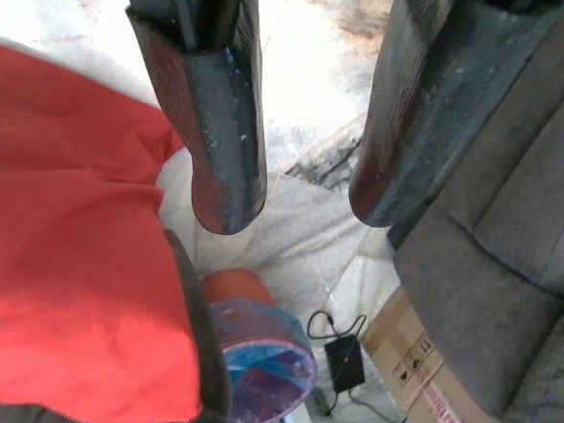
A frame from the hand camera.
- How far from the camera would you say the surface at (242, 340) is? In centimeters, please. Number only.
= 65.4
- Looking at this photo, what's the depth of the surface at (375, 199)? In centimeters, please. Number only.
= 8.7
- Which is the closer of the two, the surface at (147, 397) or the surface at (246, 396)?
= surface at (147, 397)
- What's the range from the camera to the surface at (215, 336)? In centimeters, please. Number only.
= 50.7
